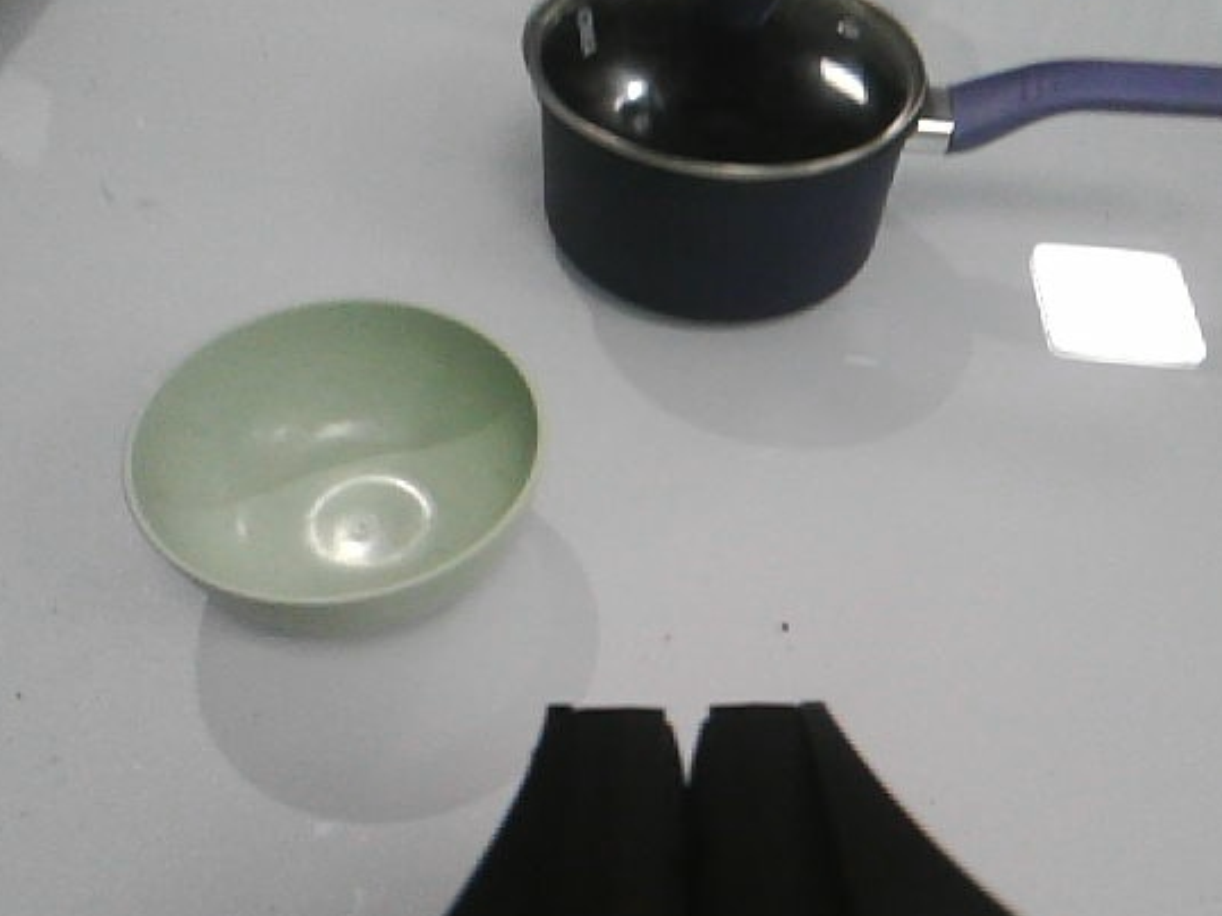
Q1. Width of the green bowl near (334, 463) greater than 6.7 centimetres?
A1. Yes

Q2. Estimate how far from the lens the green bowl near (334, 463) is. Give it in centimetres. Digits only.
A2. 44.1

